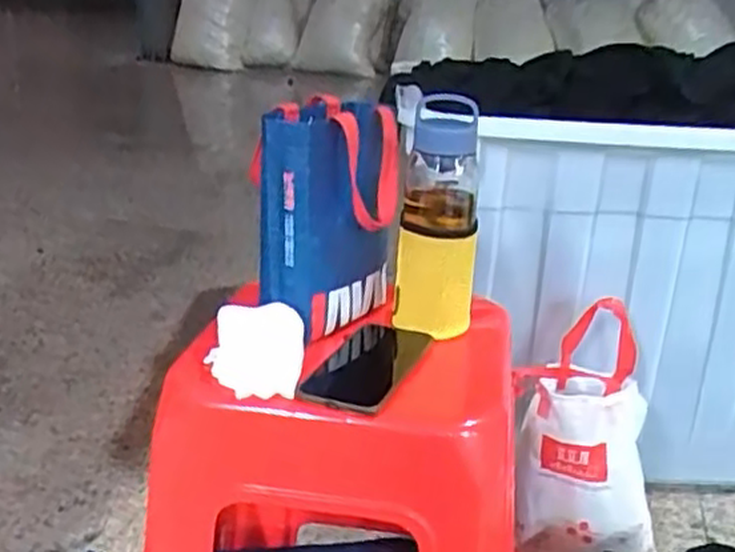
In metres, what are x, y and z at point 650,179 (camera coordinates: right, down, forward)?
(0.395, -0.135, 1.076)

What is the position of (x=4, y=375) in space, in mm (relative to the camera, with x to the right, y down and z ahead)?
(-710, 194, 1573)

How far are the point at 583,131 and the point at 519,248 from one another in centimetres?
24.5

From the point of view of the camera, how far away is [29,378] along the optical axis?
1583 mm

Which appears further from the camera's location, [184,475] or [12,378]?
[12,378]

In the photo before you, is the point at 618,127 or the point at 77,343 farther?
the point at 77,343

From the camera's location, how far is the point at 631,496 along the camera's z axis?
1018 millimetres

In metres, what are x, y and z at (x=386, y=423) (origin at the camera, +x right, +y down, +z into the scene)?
(0.016, 0.121, 0.645)

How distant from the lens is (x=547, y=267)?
1223 millimetres

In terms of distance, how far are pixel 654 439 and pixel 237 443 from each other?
2.813 ft

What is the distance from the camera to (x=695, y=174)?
1.070m

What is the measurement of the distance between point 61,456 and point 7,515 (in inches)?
6.05

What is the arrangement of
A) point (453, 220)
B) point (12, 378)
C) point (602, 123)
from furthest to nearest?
point (12, 378) → point (602, 123) → point (453, 220)

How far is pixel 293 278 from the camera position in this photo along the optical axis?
72.1 centimetres

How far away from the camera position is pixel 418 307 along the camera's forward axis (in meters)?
0.762

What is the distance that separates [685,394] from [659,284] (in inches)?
7.46

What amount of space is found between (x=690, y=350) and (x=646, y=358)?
0.069 meters

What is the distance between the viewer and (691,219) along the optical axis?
44.12 inches

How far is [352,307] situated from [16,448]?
880 millimetres

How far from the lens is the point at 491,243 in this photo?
1222 mm

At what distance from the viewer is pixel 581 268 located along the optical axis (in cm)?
122.1

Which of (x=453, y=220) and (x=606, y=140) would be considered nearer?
(x=453, y=220)

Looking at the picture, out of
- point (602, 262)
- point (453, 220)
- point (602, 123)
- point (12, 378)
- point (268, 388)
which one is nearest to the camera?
point (268, 388)
